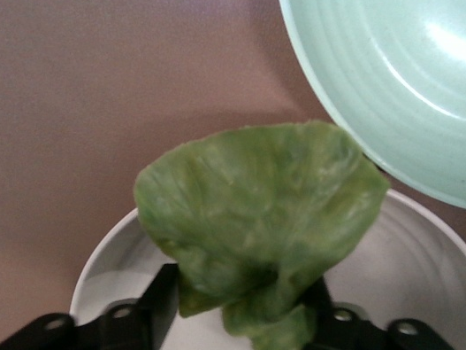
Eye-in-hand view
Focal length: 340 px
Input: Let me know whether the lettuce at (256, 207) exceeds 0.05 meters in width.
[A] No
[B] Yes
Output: B
